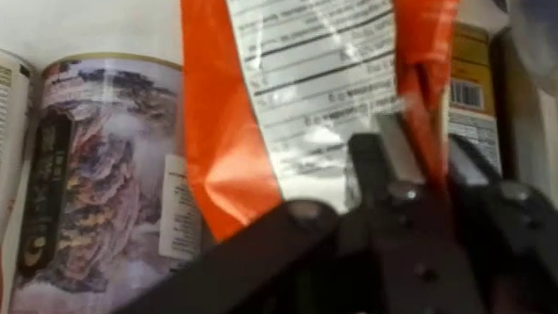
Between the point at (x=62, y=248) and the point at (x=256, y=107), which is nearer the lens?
the point at (x=256, y=107)

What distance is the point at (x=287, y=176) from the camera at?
0.176 metres

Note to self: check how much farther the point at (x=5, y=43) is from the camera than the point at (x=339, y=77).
0.178 metres

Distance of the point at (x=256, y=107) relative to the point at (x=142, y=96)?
0.188 metres

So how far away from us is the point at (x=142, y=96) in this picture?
0.354 metres

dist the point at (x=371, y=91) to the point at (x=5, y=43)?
0.246 metres

